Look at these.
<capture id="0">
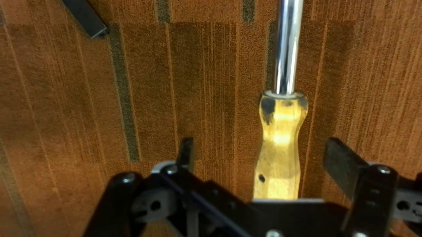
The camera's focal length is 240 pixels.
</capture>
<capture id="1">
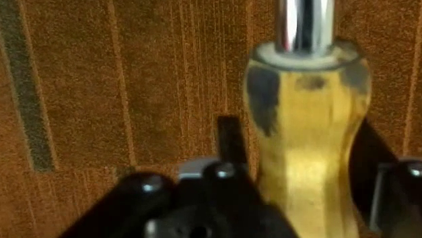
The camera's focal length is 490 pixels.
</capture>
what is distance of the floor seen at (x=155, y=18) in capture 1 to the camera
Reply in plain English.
Somewhere near 96.6 centimetres.
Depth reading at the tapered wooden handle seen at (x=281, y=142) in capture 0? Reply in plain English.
Roughly 16.0 centimetres from the viewpoint.
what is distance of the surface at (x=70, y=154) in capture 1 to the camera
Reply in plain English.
Maybe 110.4 centimetres.
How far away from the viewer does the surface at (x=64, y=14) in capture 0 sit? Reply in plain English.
The surface at (x=64, y=14) in capture 0 sits about 89.2 centimetres away.
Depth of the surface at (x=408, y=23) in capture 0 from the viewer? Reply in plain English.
Roughly 94.7 centimetres from the viewpoint.
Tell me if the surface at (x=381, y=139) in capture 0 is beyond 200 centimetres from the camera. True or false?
False
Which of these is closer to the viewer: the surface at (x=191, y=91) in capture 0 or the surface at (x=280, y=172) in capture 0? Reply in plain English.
The surface at (x=280, y=172) in capture 0, I think.
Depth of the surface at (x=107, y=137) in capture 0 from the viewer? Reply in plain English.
Maybe 108.8 centimetres.
